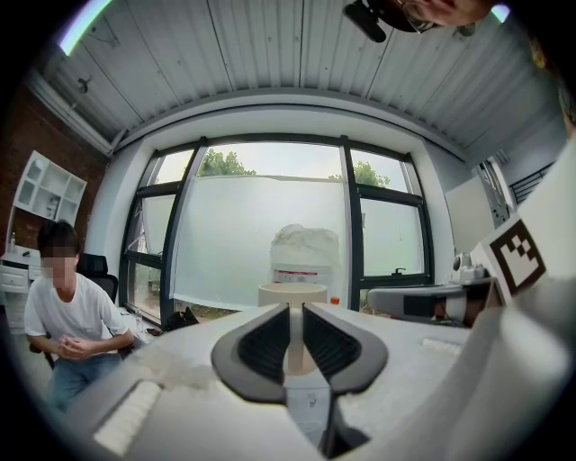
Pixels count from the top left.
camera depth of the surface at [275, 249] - 0.5 m
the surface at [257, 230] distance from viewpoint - 1.1 m
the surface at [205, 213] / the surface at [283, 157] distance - 1.0 m
